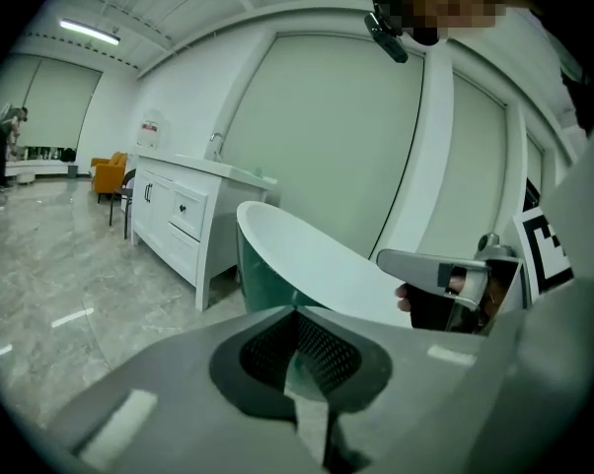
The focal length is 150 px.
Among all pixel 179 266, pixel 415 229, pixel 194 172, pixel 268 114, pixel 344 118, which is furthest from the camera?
pixel 268 114

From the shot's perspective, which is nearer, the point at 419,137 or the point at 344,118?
the point at 419,137

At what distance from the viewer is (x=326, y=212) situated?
1050 millimetres

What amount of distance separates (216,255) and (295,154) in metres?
0.89

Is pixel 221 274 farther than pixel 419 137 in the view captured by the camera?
Yes

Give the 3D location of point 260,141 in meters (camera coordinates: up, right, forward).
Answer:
(0.787, -0.293, 1.076)

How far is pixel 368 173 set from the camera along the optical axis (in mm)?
928

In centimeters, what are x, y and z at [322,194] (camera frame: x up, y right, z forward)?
(30.4, 18.1, 103.5)

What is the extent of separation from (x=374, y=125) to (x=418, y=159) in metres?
0.40

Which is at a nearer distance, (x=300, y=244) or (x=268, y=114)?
(x=300, y=244)

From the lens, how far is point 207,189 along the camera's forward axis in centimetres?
54.9

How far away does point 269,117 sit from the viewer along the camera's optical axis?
1020 mm

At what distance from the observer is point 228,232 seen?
744mm

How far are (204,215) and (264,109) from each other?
1.09 meters

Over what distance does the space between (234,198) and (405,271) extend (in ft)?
2.36

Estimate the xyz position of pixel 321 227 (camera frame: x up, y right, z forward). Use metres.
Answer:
(0.072, 0.177, 1.077)

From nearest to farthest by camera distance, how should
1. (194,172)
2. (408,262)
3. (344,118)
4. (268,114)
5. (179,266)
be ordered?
(408,262) < (194,172) < (179,266) < (344,118) < (268,114)

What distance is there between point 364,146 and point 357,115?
0.25m

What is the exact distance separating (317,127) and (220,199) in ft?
2.93

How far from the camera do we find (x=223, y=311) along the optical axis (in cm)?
77.9

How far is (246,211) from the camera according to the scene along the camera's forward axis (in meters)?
0.45

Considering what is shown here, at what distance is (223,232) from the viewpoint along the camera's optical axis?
69.6 cm

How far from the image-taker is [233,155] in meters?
1.16
